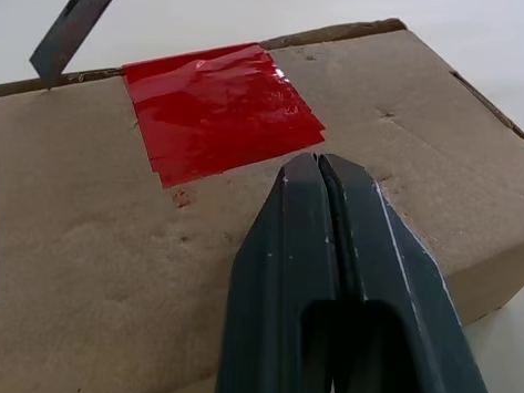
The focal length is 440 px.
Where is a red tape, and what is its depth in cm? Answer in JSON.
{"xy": [218, 110], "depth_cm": 12.4}
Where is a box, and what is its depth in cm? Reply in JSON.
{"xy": [98, 268], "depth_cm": 8.8}
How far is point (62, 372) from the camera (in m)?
0.07
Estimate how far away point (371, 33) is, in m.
0.17
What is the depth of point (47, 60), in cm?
12.8
